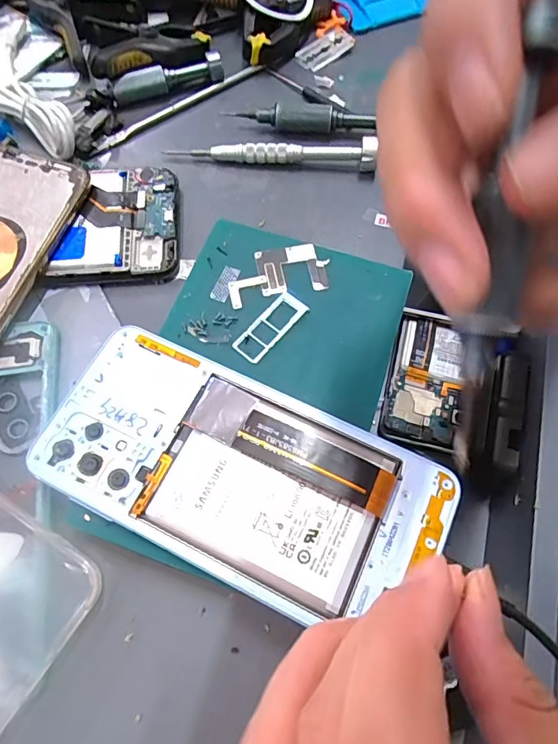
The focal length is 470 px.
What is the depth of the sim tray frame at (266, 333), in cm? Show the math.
Edges: (298, 299), (241, 356)
Actual size across the view ~ 3.8 cm
Size in the image = sqrt((298 - 241)**2 + (356 - 299)**2) = 81 px
Distance = focal length * actual size / size in the image = 470 * 3.8 / 81 = 22.0 cm
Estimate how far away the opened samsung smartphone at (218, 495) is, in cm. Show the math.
Edges: (76, 384), (442, 552)
Actual size across the view ~ 16.0 cm
Size in the image = sqrt((442 - 76)**2 + (552 - 384)**2) = 403 px
Distance = focal length * actual size / size in the image = 470 * 16.0 / 403 = 18.7 cm
